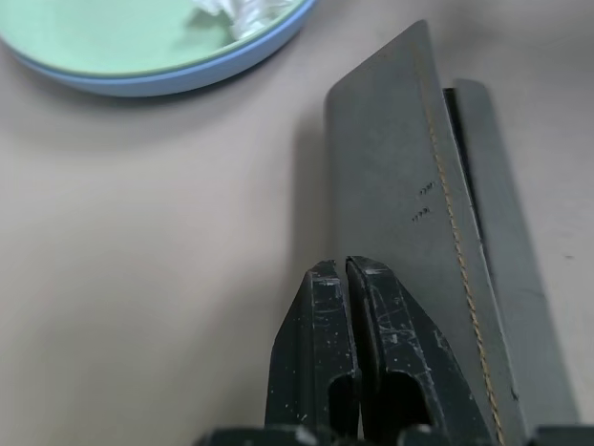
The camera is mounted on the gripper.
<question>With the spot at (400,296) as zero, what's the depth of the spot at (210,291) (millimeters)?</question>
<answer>The range offset of the spot at (210,291) beyond the spot at (400,296) is 53 millimetres.</answer>
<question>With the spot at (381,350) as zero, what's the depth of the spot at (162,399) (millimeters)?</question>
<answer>The range offset of the spot at (162,399) beyond the spot at (381,350) is 50 millimetres.</answer>
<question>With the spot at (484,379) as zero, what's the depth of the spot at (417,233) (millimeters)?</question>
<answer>The range offset of the spot at (417,233) beyond the spot at (484,379) is 24 millimetres.</answer>
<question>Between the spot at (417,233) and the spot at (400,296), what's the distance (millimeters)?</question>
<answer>distance from the spot at (417,233) to the spot at (400,296) is roughly 26 millimetres</answer>
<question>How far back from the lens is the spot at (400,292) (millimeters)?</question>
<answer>The camera is separated from the spot at (400,292) by 79 millimetres.</answer>
